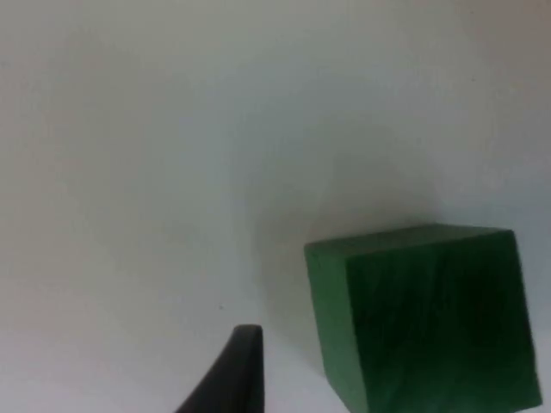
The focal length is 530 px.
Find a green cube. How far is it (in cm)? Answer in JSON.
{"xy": [426, 319], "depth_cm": 14.0}
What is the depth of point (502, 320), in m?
0.142
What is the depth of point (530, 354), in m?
0.143
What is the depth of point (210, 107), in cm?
18.1
